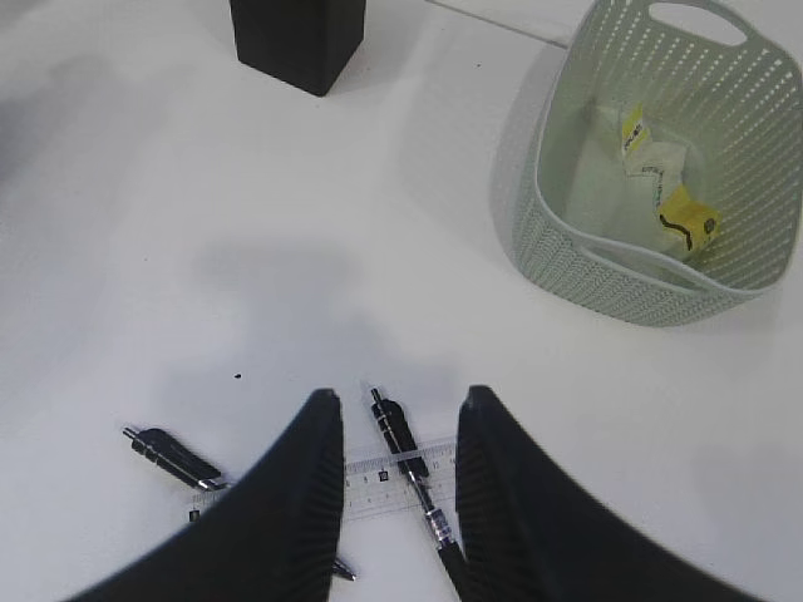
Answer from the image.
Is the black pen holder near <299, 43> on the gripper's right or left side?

left

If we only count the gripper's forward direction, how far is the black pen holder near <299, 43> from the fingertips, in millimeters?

354 mm

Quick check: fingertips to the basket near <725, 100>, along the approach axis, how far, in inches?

14.3 in

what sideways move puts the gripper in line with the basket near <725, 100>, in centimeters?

24.8 cm right

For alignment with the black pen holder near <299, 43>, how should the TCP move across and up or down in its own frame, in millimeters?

60 mm left and 43 mm up

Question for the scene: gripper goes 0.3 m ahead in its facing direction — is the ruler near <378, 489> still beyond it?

no

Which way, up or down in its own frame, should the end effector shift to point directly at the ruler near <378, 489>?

down

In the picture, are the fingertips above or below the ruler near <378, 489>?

above

